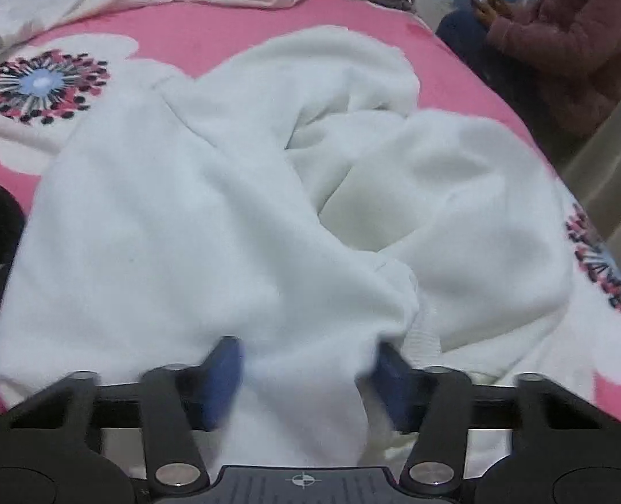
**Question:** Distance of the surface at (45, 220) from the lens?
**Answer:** approx. 6.1 inches

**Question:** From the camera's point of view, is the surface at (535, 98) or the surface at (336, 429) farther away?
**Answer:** the surface at (535, 98)

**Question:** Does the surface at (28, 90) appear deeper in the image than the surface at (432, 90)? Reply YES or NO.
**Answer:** NO

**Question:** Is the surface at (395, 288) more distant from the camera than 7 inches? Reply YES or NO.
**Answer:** NO

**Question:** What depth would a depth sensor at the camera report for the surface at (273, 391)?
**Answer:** approx. 4.9 inches

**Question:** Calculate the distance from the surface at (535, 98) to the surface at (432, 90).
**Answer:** approx. 30.7 inches

